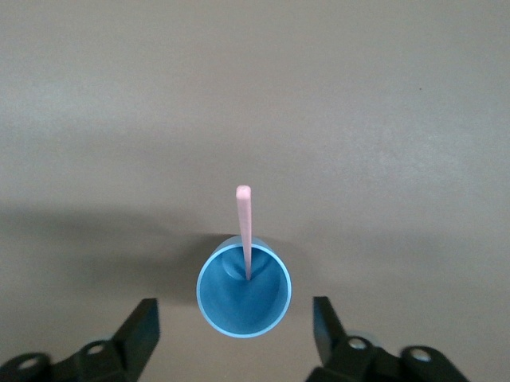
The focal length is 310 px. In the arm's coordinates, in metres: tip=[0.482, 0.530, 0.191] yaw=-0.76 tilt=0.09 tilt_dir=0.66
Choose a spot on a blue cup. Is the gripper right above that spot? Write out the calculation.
Blue cup: at (241, 317)
Where the gripper would land: (243, 240)
Offset right in the picture ≈ -0.001 m
Offset up in the picture ≈ -0.060 m
Picture right, in the arm's axes = (cos(yaw), sin(yaw)) = (cos(-0.76), sin(-0.76)) = (0.725, -0.689)
Picture up, in the arm's axes = (-sin(yaw), cos(yaw)) = (0.689, 0.725)
Move = offset right × picture right + offset up × picture up = -0.001 × (0.725, -0.689) + (-0.060) × (0.689, 0.725) = (-0.042, -0.043) m
Goal = tip + move = (0.482, 0.530) + (-0.042, -0.043) = (0.440, 0.487) m
Distance to move = √((-0.042)² + (-0.043)²) = 0.060 m
Lined up (within 0.02 m)? 0.060 ≥ 0.02, so no
